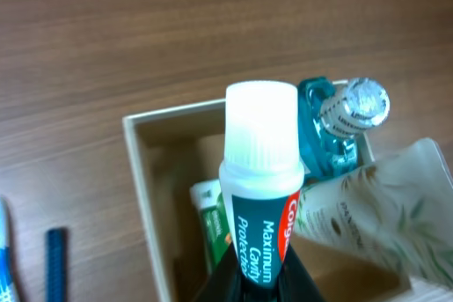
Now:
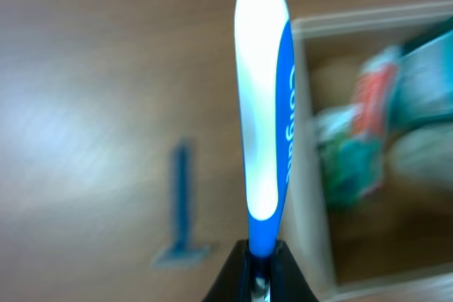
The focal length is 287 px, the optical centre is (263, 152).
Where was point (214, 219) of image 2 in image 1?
out of view
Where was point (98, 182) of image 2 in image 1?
out of view
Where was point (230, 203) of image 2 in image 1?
[110, 295]
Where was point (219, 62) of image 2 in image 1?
[96, 150]
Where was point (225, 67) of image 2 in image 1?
[103, 154]
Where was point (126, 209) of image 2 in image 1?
out of view
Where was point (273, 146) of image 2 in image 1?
moved
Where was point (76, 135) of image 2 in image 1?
out of view
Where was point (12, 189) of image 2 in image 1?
out of view
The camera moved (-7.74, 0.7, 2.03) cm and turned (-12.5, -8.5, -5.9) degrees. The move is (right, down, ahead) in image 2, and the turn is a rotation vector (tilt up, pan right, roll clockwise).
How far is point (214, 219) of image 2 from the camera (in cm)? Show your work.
Match in image 1: out of view, so can't triangulate
Estimated depth ~ 28.3 cm
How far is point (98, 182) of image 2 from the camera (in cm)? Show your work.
Match in image 1: out of view, so can't triangulate
Estimated depth ~ 27.1 cm
